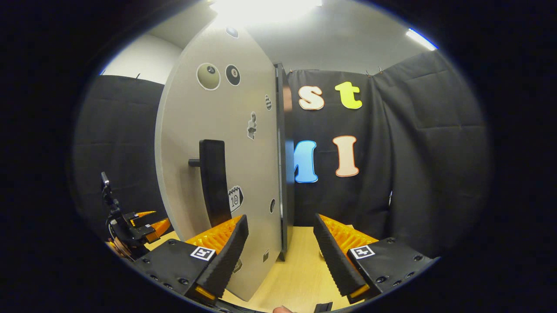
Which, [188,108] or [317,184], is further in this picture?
[317,184]

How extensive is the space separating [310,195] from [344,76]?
104.7 cm

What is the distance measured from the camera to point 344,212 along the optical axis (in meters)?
0.786

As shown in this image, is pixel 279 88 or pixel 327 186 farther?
pixel 327 186

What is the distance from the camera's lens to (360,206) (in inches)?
29.63

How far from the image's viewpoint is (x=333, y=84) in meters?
0.834

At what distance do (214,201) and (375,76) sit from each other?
1.261m

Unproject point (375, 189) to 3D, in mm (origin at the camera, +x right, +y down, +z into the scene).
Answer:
(613, 216, 714)

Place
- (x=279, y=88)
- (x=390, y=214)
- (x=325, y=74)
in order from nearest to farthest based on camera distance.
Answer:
(x=279, y=88)
(x=390, y=214)
(x=325, y=74)

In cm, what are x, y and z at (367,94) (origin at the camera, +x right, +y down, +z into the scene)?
(64.9, -54.9, 76.1)

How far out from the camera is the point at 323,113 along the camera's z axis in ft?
2.744

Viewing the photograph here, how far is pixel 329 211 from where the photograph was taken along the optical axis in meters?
0.810

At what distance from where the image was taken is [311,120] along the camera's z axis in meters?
0.849

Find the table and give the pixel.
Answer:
[300,269]

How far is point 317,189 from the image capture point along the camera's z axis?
2.706 ft

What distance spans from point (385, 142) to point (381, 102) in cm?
33.0

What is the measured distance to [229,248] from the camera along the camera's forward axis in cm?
7.9

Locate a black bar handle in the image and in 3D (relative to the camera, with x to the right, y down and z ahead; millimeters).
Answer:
[214,182], at (-66, 26, 129)

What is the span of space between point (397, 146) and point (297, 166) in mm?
647
